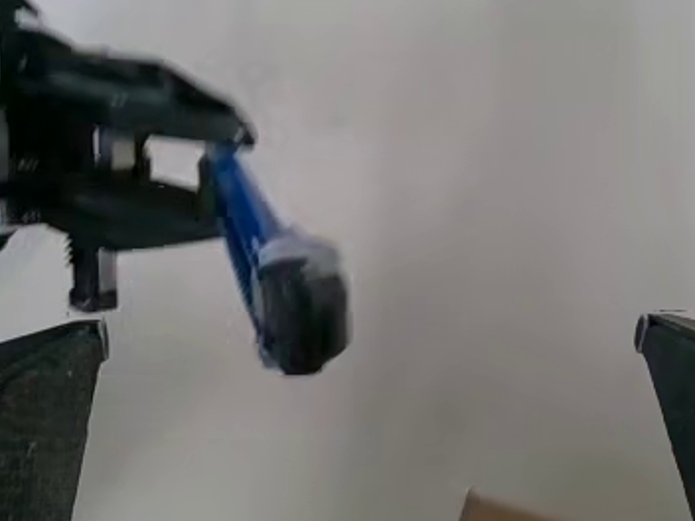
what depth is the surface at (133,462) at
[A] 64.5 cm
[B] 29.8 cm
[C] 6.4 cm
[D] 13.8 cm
B

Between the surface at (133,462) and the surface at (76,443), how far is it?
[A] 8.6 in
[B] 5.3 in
A

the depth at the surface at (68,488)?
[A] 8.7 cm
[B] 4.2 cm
A

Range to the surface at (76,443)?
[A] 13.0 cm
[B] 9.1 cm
B

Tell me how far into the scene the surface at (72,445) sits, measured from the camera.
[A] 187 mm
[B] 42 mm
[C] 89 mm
C

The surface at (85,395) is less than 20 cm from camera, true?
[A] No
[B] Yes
B

